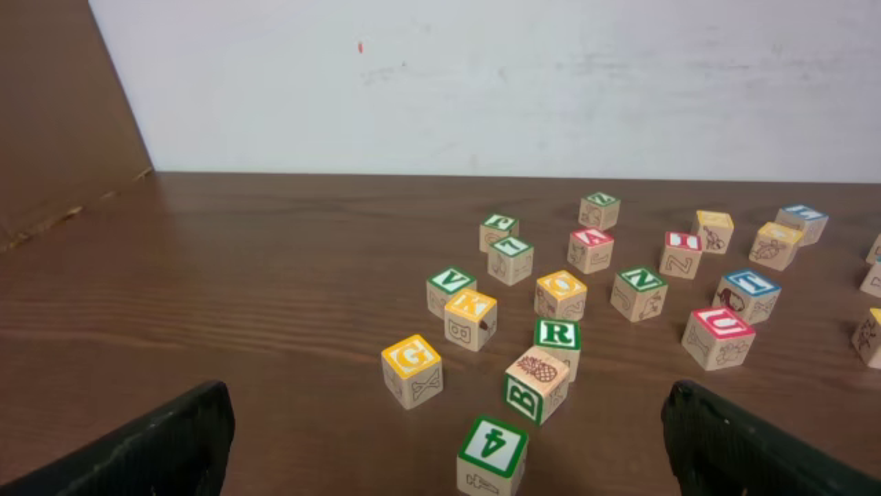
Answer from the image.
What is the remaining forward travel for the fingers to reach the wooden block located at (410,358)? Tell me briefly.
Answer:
Approximately 6.2 in.
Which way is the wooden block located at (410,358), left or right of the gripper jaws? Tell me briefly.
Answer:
Easy: left.
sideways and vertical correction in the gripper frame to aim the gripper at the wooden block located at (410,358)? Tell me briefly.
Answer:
Shift 0.8 in left and 4.7 in down.
